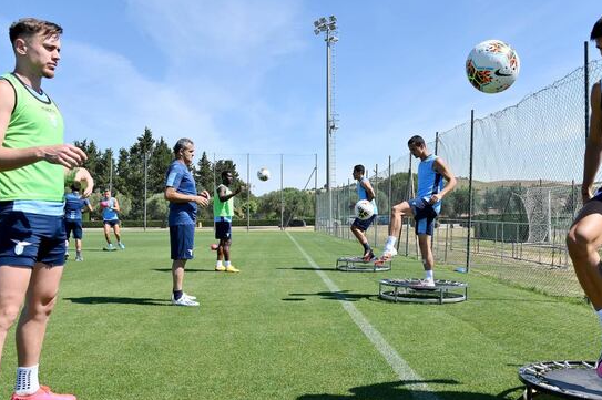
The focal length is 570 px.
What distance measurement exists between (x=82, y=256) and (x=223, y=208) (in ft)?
20.6

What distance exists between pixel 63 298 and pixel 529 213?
12.5 metres

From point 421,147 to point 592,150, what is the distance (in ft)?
13.8

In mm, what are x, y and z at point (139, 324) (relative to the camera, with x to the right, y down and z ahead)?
(-1719, 1329, 6354)

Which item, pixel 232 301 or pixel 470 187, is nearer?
pixel 232 301

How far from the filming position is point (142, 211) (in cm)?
6615

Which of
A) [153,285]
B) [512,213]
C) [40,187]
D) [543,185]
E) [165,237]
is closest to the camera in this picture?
[40,187]

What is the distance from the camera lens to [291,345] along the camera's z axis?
5149 millimetres

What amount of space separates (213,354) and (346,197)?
24.6 m

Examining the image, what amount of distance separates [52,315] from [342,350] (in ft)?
12.1

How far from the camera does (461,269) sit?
11865 millimetres

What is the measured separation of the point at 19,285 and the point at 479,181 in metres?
10.8

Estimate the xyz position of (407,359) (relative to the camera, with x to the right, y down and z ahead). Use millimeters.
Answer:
(854, 1276, 4531)

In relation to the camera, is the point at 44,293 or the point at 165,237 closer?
the point at 44,293

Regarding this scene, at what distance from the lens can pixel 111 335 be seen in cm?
578

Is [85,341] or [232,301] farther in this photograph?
[232,301]

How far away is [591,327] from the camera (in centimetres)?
572

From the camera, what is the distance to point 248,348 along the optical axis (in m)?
5.05

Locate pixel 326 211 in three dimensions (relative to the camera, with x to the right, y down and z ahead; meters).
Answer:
(1.70, 0.72, 37.11)

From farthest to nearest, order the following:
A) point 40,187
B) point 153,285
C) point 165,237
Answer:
point 165,237, point 153,285, point 40,187

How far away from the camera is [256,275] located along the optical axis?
1123cm

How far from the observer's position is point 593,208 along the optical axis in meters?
3.28

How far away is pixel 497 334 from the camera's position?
214 inches
